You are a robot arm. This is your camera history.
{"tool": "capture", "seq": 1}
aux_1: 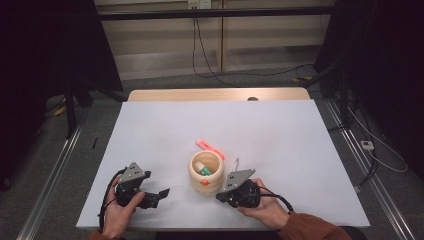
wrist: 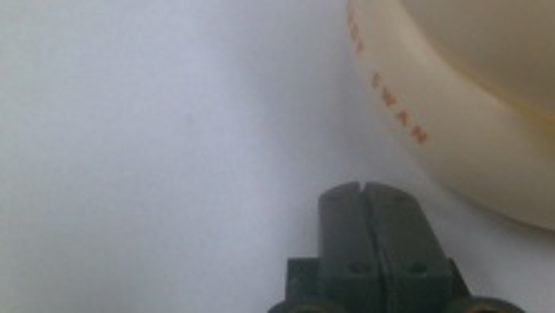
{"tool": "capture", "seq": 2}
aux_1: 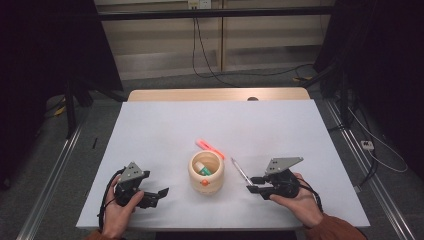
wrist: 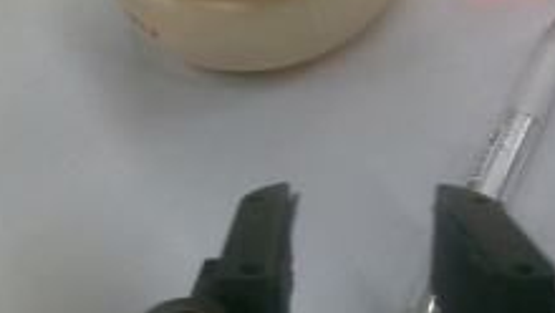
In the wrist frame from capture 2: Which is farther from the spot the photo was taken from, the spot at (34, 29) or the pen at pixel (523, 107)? spot at (34, 29)
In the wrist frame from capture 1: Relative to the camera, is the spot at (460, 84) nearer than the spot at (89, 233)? Yes.
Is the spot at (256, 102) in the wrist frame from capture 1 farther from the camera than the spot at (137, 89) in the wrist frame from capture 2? No.
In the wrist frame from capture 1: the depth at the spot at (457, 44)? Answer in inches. 3.2
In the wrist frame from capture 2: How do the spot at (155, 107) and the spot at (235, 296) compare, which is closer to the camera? spot at (235, 296)
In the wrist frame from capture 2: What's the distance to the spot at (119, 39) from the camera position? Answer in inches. 8.4
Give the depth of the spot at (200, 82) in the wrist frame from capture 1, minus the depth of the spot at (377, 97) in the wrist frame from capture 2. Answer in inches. -1.5
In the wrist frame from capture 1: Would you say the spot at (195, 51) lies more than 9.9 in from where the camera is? No.
